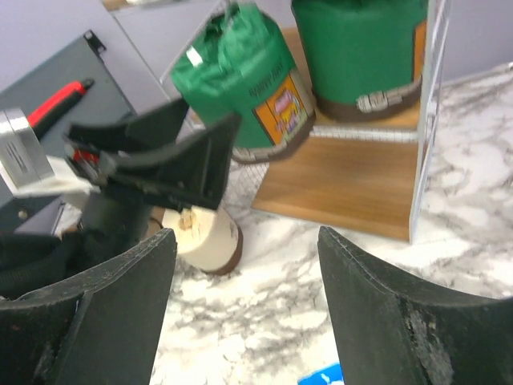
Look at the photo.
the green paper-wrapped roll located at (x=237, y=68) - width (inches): 3.9
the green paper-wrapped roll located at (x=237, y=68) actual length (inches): 5.7
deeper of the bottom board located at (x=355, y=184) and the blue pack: bottom board
